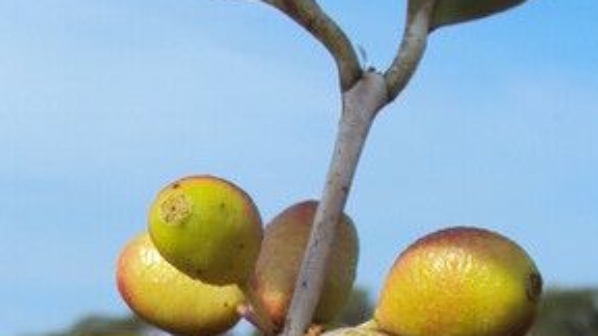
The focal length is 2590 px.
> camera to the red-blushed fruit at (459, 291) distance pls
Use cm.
Looks like 26.4 cm.
